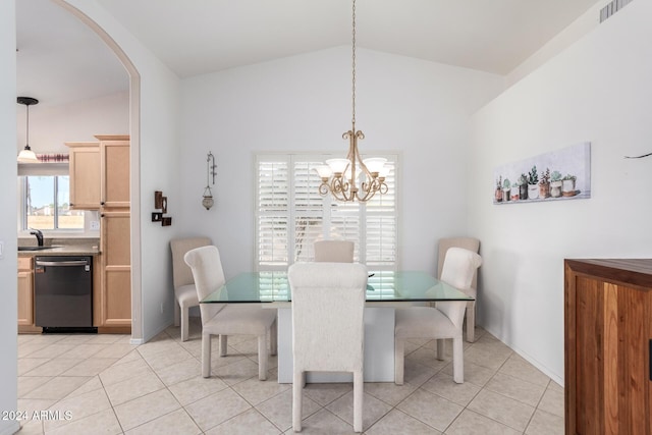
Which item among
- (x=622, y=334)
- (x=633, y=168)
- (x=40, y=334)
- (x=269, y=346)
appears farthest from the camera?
(x=40, y=334)

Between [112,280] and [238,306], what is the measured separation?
162cm

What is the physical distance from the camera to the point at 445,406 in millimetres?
2127

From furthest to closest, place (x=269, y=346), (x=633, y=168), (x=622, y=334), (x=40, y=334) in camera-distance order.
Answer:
1. (x=40, y=334)
2. (x=269, y=346)
3. (x=633, y=168)
4. (x=622, y=334)

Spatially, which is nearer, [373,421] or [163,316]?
[373,421]

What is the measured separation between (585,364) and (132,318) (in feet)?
11.9

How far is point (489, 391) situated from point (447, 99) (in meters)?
3.30

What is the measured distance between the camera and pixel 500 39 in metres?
3.28

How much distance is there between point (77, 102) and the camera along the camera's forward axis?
13.3 ft

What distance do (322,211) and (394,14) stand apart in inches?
89.9

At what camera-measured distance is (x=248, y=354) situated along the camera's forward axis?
294cm

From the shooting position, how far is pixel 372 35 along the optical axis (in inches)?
144

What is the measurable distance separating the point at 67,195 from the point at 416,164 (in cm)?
461

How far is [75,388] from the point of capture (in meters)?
2.37

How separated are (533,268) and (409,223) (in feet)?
5.05

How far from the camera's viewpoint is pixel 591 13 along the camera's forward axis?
2680mm

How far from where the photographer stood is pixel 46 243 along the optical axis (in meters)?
3.89

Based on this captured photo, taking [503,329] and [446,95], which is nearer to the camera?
[503,329]

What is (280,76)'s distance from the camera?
13.3ft

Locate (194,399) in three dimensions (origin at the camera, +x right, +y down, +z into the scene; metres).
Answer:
(-0.93, 1.29, 2.21)

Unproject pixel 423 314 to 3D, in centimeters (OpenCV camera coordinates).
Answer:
(80, 80, 259)

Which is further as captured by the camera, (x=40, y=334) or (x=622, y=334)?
(x=40, y=334)

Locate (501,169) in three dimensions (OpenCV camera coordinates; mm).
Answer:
(1794, -489, 3193)
